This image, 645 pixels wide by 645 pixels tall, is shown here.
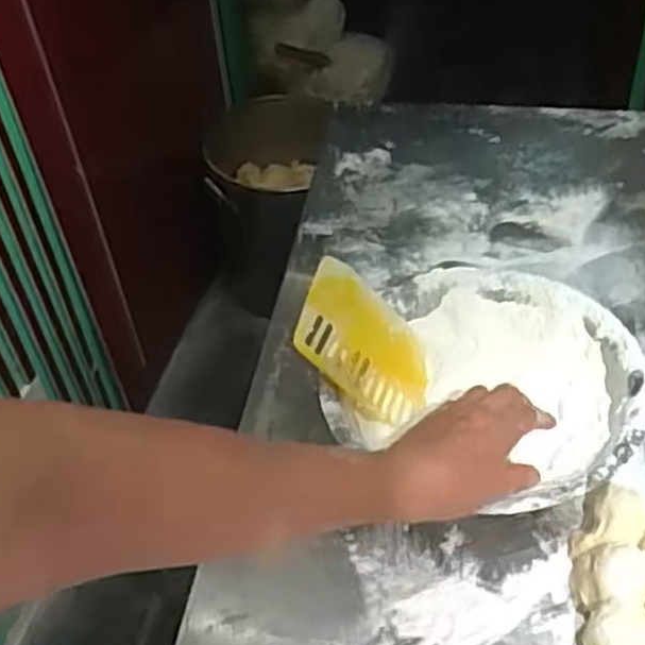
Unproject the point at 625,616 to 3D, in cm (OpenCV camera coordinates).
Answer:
(22.0, 21.4, 55.9)

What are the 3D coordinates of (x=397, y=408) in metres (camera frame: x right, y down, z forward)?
(0.072, 0.081, 0.758)

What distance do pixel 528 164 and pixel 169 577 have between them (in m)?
1.06

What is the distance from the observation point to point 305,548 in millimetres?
690

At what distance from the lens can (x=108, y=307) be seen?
64.57 inches

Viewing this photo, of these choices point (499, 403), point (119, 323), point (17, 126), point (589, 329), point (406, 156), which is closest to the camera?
point (499, 403)

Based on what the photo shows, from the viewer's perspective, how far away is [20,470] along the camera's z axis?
0.37 m

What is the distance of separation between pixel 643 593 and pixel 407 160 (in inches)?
27.29

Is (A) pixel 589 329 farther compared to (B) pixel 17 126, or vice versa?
(B) pixel 17 126

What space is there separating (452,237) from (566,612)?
497 millimetres

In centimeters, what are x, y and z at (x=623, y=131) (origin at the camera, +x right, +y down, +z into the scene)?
(43.0, -27.4, 112.6)

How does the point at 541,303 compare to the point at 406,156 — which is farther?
the point at 406,156

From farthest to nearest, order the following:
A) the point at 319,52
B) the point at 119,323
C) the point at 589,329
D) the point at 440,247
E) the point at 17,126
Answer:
the point at 319,52, the point at 119,323, the point at 17,126, the point at 440,247, the point at 589,329

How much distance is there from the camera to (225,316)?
6.641 ft

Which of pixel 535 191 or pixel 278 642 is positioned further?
pixel 535 191

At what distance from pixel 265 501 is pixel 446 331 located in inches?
15.84

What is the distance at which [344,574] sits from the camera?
66.3cm

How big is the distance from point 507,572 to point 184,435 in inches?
13.46

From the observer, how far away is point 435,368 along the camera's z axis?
0.79 m

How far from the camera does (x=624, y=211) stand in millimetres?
985

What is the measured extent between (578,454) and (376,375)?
0.647 feet

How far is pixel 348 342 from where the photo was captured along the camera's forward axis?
74.1 centimetres

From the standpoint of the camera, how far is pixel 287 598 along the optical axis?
0.65 metres
